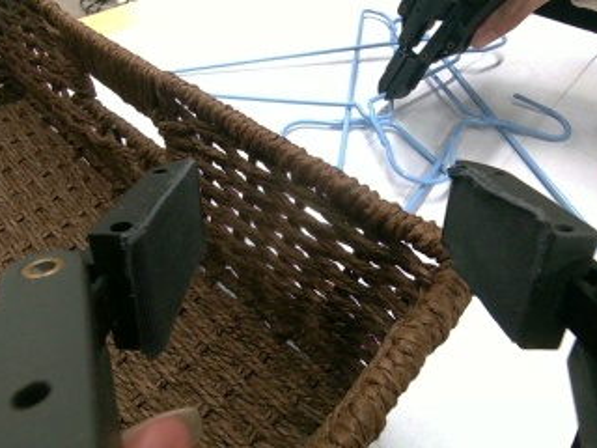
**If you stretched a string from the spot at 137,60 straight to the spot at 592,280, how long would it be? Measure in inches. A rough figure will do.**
7 in

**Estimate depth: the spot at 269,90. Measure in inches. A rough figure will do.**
15 in

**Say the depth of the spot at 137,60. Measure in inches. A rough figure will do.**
7 in

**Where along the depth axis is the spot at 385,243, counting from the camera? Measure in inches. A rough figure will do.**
5 in

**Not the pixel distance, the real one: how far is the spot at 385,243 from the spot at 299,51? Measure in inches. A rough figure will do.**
14 in

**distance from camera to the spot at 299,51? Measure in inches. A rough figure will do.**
17 in

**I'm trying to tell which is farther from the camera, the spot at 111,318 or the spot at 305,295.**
the spot at 305,295

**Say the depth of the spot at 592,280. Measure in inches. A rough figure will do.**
3 in

